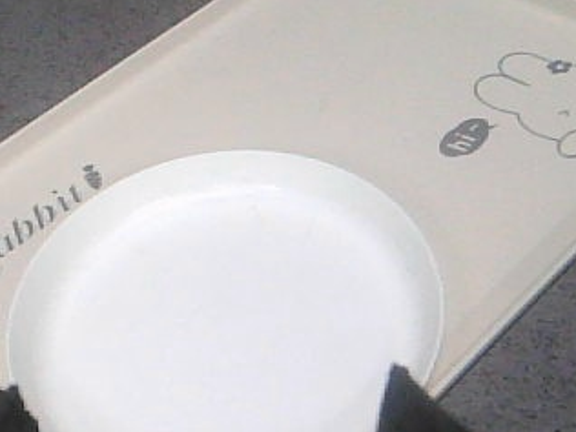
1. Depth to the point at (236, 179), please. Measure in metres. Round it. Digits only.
0.44
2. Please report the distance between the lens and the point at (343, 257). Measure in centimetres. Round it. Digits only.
41
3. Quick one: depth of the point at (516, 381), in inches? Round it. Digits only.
14
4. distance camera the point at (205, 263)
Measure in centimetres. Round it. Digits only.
41
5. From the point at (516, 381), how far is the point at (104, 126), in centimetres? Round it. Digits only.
26
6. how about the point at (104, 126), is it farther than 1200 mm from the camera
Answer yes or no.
No
